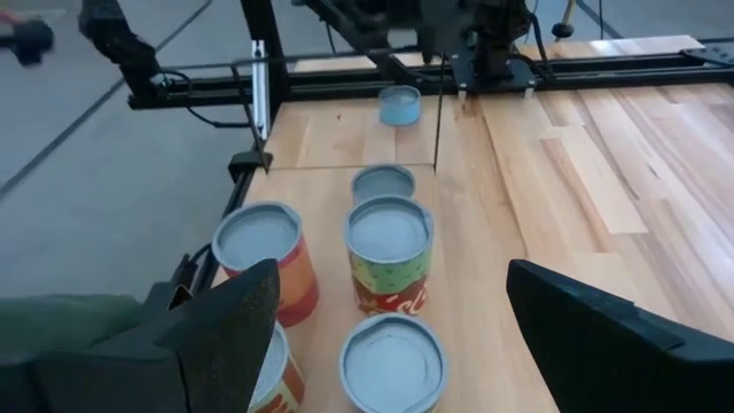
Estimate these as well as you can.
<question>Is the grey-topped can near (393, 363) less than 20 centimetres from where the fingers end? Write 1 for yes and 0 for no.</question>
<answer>1</answer>
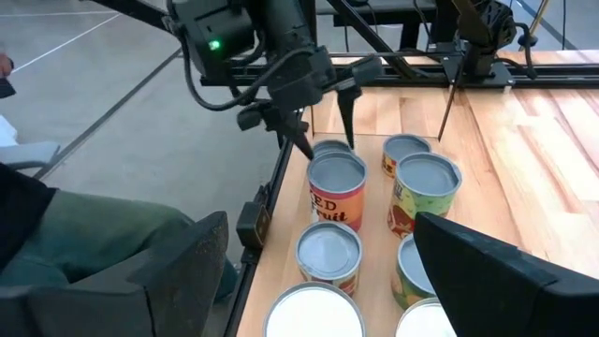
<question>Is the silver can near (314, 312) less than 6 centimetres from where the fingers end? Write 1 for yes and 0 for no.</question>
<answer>0</answer>
